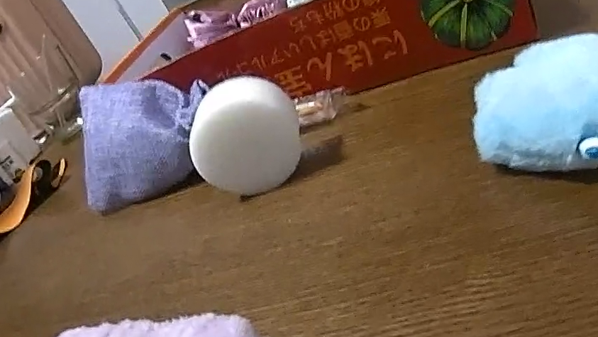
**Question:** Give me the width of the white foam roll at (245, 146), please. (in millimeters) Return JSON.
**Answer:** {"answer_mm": 58}

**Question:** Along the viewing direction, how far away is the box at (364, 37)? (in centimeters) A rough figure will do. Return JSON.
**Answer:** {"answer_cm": 30}

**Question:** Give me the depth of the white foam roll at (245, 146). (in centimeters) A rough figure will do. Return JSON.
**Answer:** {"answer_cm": 28}

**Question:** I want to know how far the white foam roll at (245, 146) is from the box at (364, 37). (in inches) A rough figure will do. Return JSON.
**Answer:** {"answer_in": 4}

